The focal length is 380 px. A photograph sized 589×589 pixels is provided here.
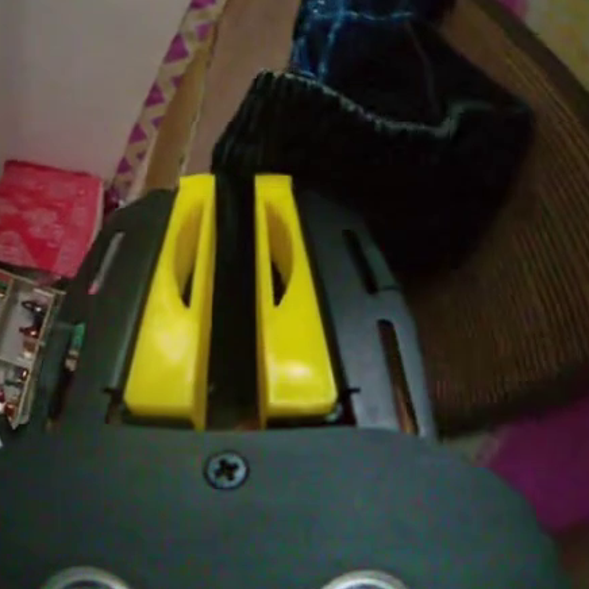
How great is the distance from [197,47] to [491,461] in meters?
2.435

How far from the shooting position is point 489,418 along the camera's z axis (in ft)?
0.876

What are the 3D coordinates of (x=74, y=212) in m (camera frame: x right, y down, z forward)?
(-1.888, -0.619, 2.916)

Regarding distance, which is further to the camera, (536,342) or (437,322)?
(437,322)

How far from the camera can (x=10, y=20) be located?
1.579 metres

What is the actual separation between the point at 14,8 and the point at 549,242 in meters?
2.854

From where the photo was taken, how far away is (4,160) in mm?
2785

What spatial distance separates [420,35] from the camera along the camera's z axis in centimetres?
34.2

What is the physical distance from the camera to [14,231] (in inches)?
106.61

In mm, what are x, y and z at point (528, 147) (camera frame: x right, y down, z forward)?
(187, -99, 258)

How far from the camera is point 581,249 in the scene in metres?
0.220

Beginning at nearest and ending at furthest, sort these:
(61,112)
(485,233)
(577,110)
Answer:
(577,110), (485,233), (61,112)

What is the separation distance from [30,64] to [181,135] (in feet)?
5.352

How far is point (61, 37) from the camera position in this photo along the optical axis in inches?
69.70

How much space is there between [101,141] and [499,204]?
312.9 cm

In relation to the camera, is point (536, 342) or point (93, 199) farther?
point (93, 199)

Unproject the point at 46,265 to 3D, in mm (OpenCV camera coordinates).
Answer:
(-2038, -134, 2792)

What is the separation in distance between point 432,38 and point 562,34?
5.77 inches

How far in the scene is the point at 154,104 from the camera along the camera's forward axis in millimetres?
2331

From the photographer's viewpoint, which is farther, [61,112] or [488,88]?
[61,112]

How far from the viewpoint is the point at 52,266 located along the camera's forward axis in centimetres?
280.7

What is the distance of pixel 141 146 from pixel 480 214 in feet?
9.700

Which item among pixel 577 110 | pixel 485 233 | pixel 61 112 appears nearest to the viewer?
pixel 577 110
